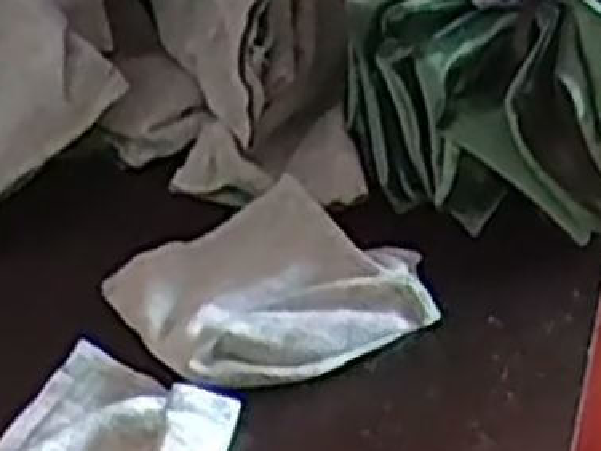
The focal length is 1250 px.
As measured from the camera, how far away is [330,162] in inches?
24.19

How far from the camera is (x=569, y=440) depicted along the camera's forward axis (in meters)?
0.47

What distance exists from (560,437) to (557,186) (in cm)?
12.3

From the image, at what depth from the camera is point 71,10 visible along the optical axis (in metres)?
0.62

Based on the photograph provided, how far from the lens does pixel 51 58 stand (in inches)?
23.20

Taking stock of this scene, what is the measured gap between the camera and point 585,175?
53.9 cm

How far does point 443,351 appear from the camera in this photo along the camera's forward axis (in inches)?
20.60

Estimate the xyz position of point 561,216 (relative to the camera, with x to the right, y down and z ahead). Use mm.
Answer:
(118, -4, 555)

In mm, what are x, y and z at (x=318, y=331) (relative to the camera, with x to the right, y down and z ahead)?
(8, 43, 506)

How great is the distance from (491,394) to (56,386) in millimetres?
169

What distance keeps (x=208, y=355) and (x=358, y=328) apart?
0.06 metres

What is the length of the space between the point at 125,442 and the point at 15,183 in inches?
6.67

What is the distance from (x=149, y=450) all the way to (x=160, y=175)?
7.71 inches

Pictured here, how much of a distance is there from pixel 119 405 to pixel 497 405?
14.5 centimetres

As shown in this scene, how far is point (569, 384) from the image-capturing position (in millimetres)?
495

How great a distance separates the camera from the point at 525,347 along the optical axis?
515mm

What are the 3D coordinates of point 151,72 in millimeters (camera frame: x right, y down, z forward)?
(-72, -76, 639)

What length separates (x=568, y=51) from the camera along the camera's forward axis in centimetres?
51.5
